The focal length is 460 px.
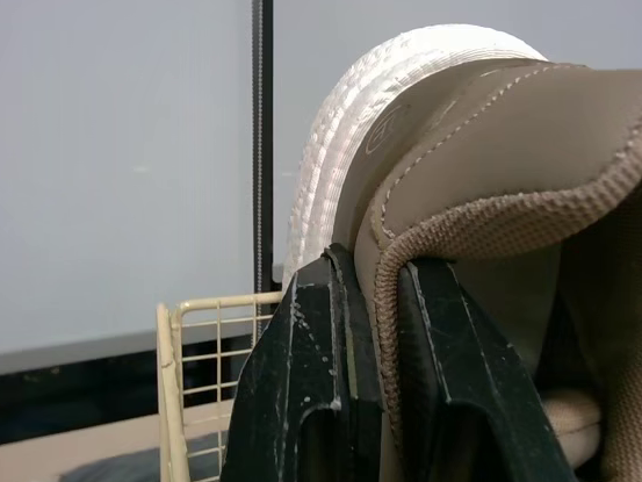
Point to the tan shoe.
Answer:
[505,152]

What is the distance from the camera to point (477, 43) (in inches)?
5.12

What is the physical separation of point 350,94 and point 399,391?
8.9 cm

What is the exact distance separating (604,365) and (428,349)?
5.3cm

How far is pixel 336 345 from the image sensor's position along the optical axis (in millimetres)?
64

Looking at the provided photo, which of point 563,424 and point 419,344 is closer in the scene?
point 419,344

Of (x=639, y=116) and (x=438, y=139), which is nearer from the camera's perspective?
(x=639, y=116)

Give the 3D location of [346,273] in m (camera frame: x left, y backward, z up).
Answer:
(-0.004, -0.078, -0.006)

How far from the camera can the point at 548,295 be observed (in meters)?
0.11

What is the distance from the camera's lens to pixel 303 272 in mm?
75

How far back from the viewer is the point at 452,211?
69 mm

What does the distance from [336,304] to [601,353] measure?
2.41 inches

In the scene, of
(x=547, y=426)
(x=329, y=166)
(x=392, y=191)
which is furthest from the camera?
(x=329, y=166)

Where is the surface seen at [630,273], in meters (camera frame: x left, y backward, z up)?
(-0.057, -0.082, -0.006)

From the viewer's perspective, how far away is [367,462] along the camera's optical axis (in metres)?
0.06

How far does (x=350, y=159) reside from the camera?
0.12 meters

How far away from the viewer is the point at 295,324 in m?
0.07

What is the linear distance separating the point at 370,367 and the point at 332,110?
0.289ft
